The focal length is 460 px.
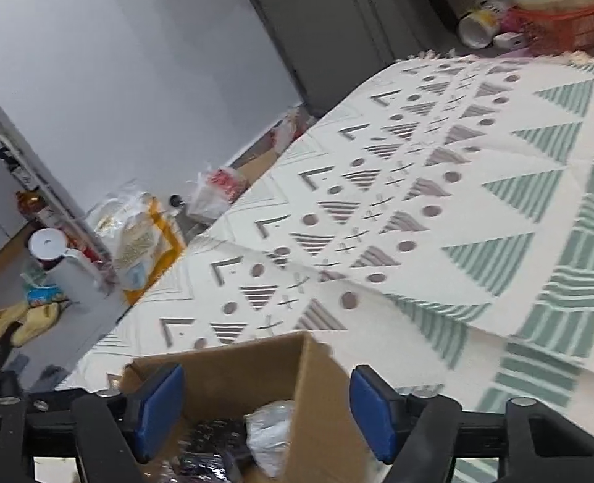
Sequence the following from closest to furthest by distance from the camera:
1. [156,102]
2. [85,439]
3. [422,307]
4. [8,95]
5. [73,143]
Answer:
[85,439] < [422,307] < [8,95] < [73,143] < [156,102]

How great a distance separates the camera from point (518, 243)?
1.147 feet

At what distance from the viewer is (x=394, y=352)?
33.0 centimetres

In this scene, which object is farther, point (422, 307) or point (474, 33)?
point (474, 33)

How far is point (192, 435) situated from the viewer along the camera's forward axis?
315 millimetres

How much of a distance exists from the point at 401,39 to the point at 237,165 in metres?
0.711

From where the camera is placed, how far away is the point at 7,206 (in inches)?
85.95

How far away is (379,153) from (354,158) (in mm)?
32

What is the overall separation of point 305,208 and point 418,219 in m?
0.140

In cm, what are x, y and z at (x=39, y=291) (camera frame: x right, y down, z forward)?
(-96.2, 18.0, 153.3)

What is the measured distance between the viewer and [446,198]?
0.428 meters

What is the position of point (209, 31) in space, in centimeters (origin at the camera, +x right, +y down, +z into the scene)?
(-29.5, -73.5, 146.9)

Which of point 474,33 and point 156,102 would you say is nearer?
point 474,33

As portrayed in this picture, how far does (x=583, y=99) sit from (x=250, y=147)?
1.337m

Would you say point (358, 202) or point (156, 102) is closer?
point (358, 202)

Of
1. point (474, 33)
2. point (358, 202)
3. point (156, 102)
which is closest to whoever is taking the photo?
point (358, 202)

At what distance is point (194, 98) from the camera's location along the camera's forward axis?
58.73 inches

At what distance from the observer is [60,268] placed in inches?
53.75

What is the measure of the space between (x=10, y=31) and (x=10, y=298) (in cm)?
131.6

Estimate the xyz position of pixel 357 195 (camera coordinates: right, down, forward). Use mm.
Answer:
(65, -50, 496)

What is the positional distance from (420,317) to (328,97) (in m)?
1.509

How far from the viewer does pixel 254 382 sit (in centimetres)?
29.2

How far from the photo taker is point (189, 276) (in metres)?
0.524
